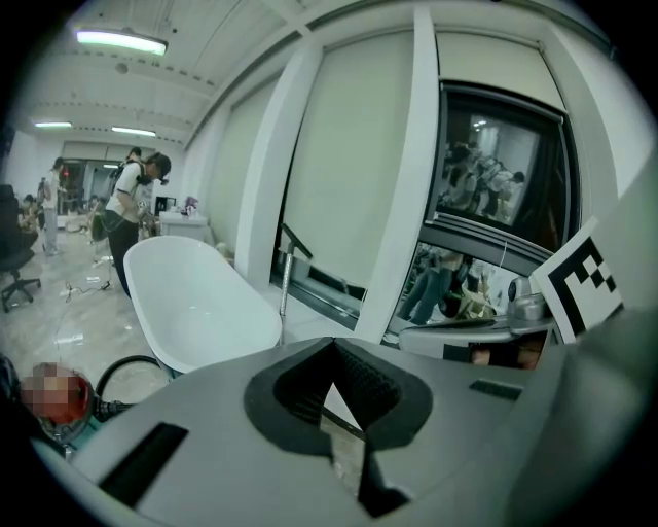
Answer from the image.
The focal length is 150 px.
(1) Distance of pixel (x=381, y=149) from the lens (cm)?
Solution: 65.0 centimetres or so.
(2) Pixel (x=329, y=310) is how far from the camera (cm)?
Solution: Around 98.7 centimetres.
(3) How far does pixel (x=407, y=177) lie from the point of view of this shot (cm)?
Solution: About 41.3 centimetres.
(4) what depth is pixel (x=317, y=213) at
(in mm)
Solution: Depth: 909 millimetres.
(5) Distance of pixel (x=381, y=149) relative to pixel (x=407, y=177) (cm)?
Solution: The distance is about 37.8 centimetres.
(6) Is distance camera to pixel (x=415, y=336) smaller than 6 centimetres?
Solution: Nope.
